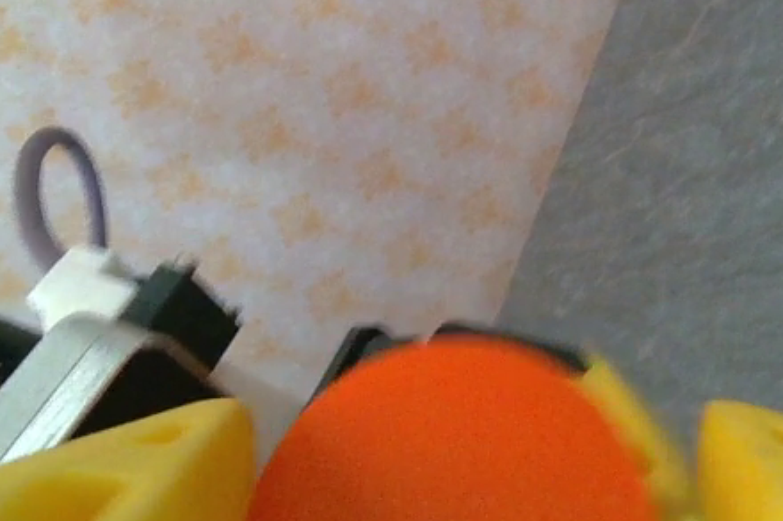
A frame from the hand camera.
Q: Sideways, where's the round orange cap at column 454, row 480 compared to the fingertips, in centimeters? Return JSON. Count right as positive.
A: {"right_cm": -0.3}
